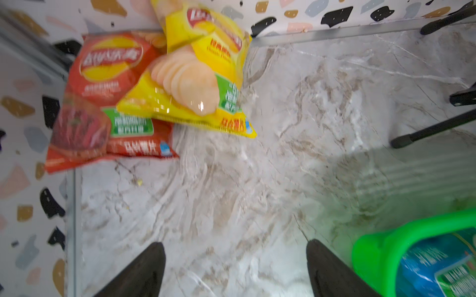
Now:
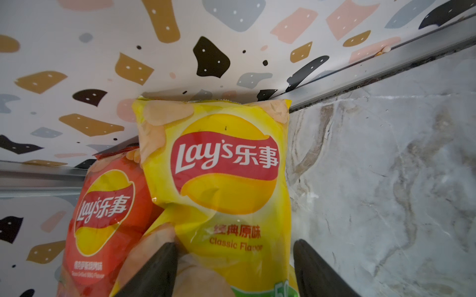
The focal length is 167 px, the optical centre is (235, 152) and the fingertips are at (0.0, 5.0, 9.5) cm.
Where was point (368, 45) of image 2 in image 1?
[296, 22]
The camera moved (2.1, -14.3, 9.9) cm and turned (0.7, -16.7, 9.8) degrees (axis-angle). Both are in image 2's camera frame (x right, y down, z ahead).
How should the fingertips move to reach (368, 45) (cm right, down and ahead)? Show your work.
Match in image 1: (296, 22)
Lens distortion: small, but non-square pixels can throw off triangulation
Depth by eye: about 17.1 cm
Right of the camera: about 13.6 cm
Down from the camera: about -10.3 cm
From the fingertips = (right, down, depth) - fingertips = (13.6, -10.3, 17.1) - (0.0, 5.0, 9.5) = (13.6, -15.3, 7.6) cm
If I closed now, would that point be between the fingertips? no
